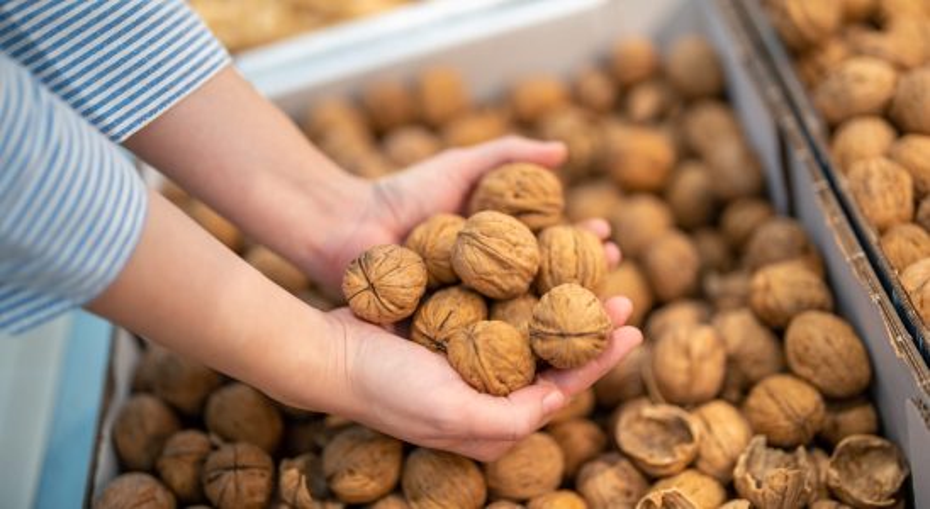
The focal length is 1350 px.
What's the straight distance from the walnut @ <569, 326> over to the textured walnut shell @ <386, 284>? 0.080 m
What's the straight distance from the surface at <645, 146> over to the surface at <929, 178>? 0.170 m
What's the straight distance from the surface at <718, 411> over to the surface at <861, 389>? 0.063 m
Is the textured walnut shell @ <386, 284> in excess of 0.99 m from the lens? no
the depth at the walnut @ <569, 326>? 0.547 m
